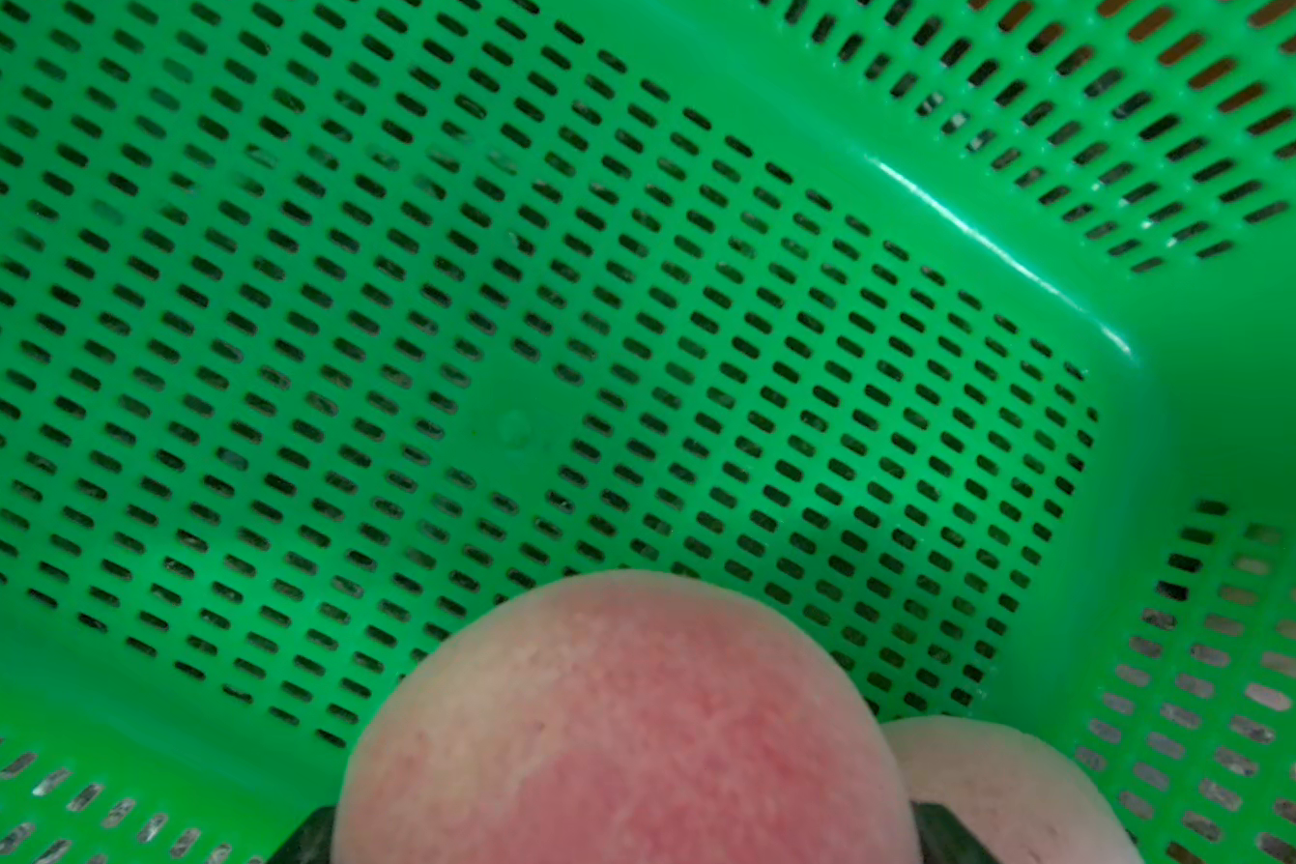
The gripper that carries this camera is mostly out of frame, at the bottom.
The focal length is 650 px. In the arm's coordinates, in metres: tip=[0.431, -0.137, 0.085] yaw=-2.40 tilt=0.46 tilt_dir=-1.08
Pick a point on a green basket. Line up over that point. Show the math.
Green basket: at (408, 290)
Going straight down, the gripper lands at: (596, 678)
Gap right in the picture ≈ -0.043 m
Gap up in the picture ≈ 0.087 m
Picture right, in the arm's axes = (cos(yaw), sin(yaw)) = (cos(-2.40), sin(-2.40)) = (-0.737, -0.675)
Picture up, in the arm's axes = (-sin(yaw), cos(yaw)) = (0.675, -0.737)
Move = gap right · picture right + gap up · picture up = -0.043 · (-0.737, -0.675) + 0.087 · (0.675, -0.737) = (0.090, -0.035) m
Goal = tip + move = (0.431, -0.137) + (0.090, -0.035) = (0.521, -0.172) m
Length of the move = √(0.090² + (-0.035)²) = 0.097 m
Lined up to begin with (within 0.02 m)? 0.097 ≥ 0.02, so no
